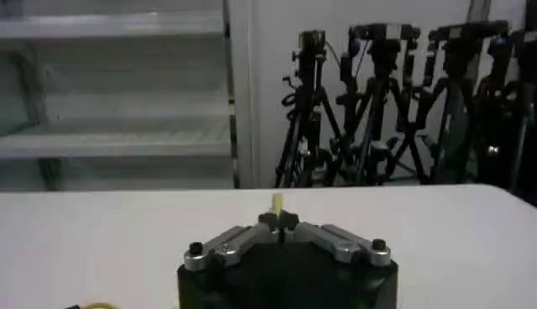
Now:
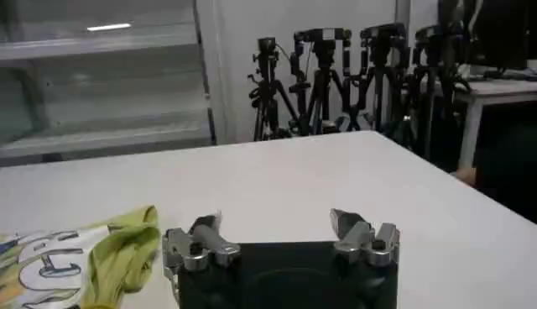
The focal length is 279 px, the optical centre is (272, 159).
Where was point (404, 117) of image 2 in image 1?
[489, 148]
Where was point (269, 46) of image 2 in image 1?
[318, 42]
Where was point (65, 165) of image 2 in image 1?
[3, 203]
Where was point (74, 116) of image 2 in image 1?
[76, 111]
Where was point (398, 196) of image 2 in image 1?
out of view
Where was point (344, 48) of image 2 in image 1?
[408, 51]
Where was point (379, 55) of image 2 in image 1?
[456, 63]
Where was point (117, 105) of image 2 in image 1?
[125, 102]
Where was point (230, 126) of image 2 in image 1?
[255, 138]
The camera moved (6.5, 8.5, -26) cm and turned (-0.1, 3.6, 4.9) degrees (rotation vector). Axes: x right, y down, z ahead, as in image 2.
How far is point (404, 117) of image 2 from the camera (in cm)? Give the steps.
Match in image 1: (489, 148)
Lens distortion: small
With the camera's turn undone = (489, 148) rotated by (0.1, -3.6, -4.9) degrees = (461, 131)
Shift in x = 461 - 404 = 57 px
Pixels from centre = 461 - 272 = 189 px
Depth = (focal length * move right - pixels from centre * move ahead) / shift = (279 * 6.5 - 189 * (-26)) / 57 = (1813.5 - (-4914)) / 57 = 6727.5 / 57 = 118.0 cm
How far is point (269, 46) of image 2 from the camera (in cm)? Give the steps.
Match in image 1: (318, 42)
Lens distortion: small
With the camera's turn undone = (318, 42) rotated by (0.1, -3.6, -4.9) degrees = (290, 40)
Shift in x = 290 - 269 = 21 px
Pixels from centre = 290 - 272 = 18 px
Depth = (focal length * move right - pixels from centre * move ahead) / shift = (279 * 6.5 - 18 * (-26)) / 21 = (1813.5 - (-468)) / 21 = 2281.5 / 21 = 108.6 cm
